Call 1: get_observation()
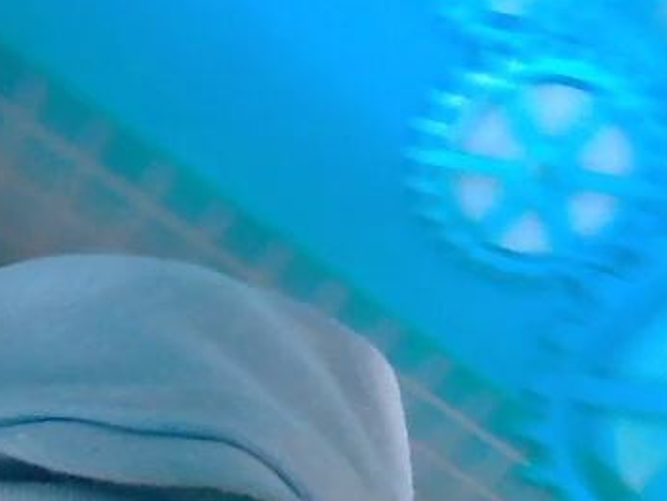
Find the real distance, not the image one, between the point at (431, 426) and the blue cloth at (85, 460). ~393 mm
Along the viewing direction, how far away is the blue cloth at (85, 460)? ~74 mm
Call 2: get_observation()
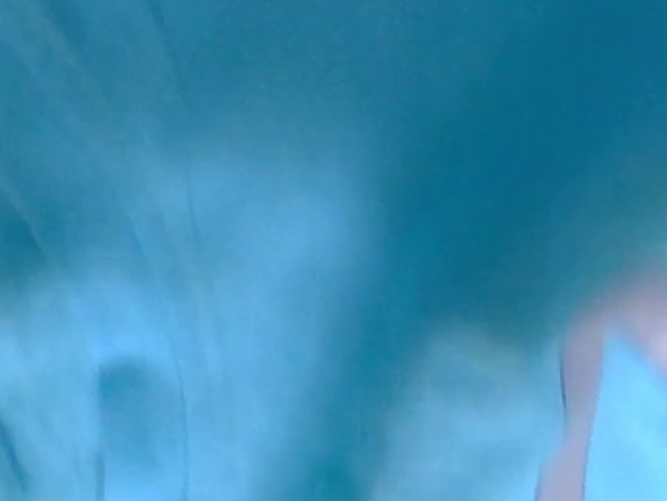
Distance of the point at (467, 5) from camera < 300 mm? yep
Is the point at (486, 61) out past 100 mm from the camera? yep
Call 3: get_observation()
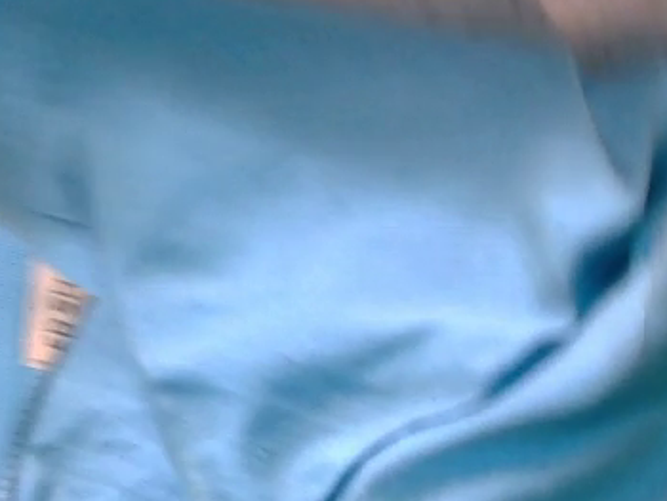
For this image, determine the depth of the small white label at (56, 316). ~154 mm
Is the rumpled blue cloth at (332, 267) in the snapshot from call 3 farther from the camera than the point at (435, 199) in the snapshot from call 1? nope
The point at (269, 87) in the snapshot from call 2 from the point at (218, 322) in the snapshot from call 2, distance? ~45 mm
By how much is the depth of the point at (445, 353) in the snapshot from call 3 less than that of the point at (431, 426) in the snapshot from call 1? 300 mm
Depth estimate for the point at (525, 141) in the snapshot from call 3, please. ~128 mm
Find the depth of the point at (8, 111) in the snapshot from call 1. ~400 mm
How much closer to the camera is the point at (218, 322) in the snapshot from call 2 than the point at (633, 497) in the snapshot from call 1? 308 mm
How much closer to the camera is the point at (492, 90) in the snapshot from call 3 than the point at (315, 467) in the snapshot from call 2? 21 mm
